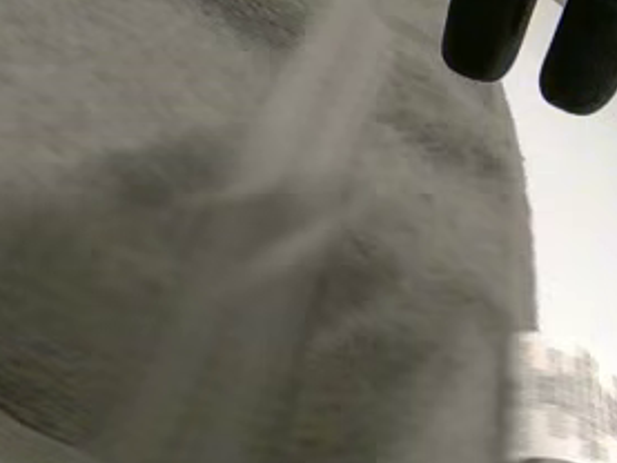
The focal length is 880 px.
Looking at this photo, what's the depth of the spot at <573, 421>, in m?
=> 0.247
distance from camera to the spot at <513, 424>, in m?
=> 0.232
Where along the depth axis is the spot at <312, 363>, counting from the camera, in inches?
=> 8.2
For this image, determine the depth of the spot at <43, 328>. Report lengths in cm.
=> 17.1
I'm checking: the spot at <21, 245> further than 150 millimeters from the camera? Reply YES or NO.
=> YES
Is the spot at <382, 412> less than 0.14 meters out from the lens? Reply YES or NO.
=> NO
